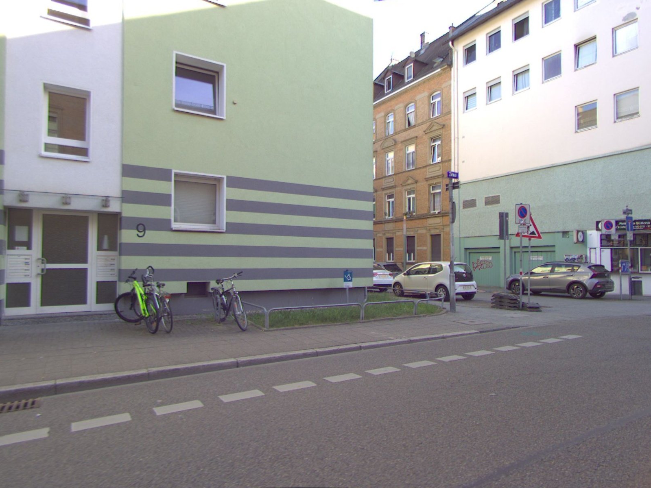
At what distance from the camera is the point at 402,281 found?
17.2 metres

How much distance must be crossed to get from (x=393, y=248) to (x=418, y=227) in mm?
2923

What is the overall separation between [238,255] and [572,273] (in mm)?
14300

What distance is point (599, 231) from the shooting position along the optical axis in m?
17.1

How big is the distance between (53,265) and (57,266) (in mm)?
79

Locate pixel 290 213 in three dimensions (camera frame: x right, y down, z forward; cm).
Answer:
(-96, -80, 1092)

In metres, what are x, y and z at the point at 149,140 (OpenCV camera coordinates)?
(-4.00, -2.25, 8.93)

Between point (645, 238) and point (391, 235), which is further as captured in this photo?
point (391, 235)

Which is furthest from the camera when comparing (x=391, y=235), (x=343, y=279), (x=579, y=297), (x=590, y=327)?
(x=391, y=235)

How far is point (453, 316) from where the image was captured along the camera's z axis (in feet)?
33.2

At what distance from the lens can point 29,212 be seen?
8043 mm

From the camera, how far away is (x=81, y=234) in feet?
28.1

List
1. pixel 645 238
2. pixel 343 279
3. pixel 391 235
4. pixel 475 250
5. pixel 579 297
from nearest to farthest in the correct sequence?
pixel 343 279
pixel 579 297
pixel 645 238
pixel 475 250
pixel 391 235

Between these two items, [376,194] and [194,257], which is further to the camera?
[376,194]

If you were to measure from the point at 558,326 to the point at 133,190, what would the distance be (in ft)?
32.4

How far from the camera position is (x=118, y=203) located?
338 inches

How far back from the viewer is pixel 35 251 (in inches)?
318

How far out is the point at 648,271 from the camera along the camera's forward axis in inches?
754

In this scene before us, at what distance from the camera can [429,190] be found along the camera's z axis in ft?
94.5

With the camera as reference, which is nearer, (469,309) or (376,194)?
(469,309)

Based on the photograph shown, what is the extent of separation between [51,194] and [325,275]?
6897 millimetres

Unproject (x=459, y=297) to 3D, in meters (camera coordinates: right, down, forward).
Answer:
(5.09, 1.97, 15.51)

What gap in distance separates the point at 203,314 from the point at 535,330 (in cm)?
727
